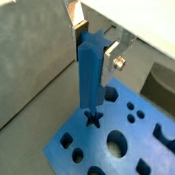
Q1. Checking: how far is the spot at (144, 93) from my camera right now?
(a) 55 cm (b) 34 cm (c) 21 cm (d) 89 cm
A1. b

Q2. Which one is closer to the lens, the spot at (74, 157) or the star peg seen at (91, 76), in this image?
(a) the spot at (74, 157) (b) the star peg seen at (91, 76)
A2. b

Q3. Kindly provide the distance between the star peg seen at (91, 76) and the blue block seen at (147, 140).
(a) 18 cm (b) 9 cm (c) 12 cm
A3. a

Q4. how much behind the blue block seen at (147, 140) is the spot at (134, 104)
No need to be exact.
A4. 4 cm

